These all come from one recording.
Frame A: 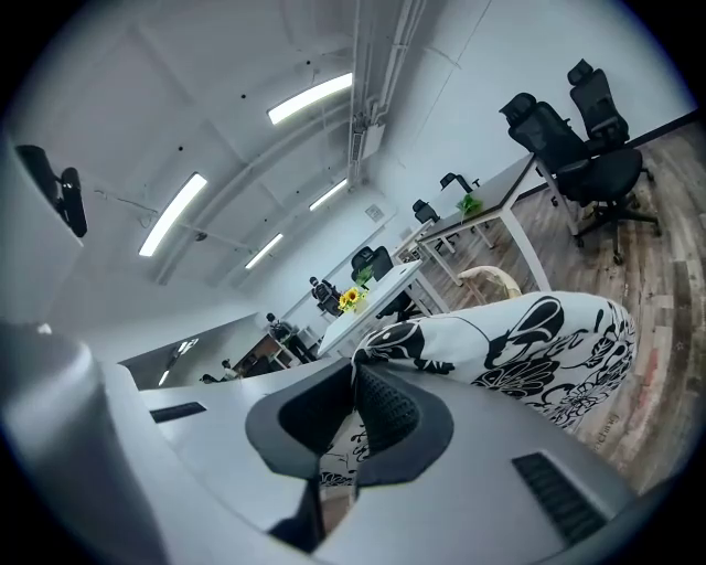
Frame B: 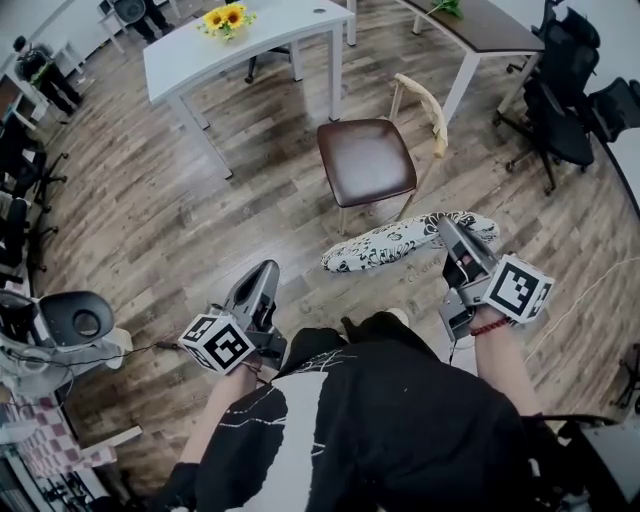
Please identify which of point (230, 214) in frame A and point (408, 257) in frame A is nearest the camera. point (230, 214) in frame A
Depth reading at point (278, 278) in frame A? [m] 5.07
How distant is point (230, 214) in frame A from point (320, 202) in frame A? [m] 2.13
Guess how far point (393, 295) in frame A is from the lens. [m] 1.07
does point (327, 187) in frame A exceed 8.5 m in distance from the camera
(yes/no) no
